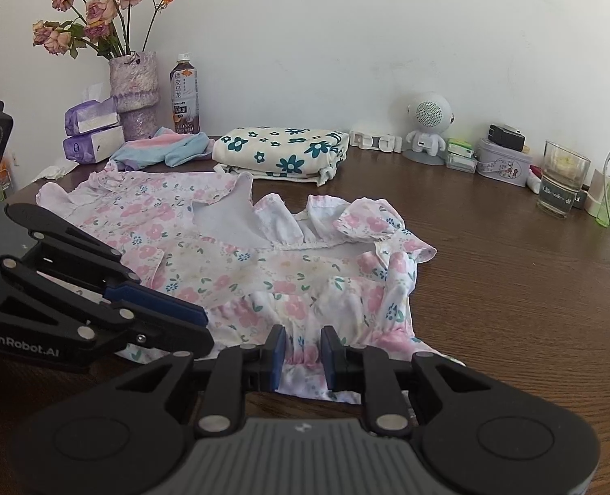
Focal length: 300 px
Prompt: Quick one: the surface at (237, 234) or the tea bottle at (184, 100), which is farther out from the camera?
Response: The tea bottle at (184, 100)

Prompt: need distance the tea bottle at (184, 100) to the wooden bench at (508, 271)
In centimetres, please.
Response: 68 centimetres

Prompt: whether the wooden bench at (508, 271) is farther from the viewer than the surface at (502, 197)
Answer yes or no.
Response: No

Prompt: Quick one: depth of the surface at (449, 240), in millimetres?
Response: 275 millimetres

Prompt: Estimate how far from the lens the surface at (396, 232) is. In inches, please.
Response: 10 inches

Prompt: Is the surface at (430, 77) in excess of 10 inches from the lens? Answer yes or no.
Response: Yes

